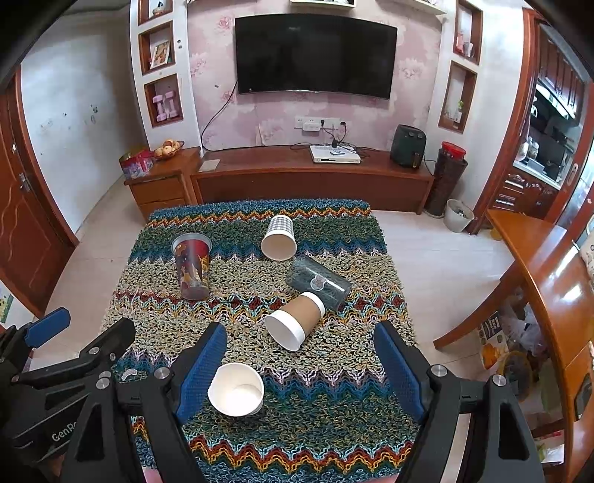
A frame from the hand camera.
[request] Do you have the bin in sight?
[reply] Yep
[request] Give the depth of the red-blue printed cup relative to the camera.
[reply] 16.5in
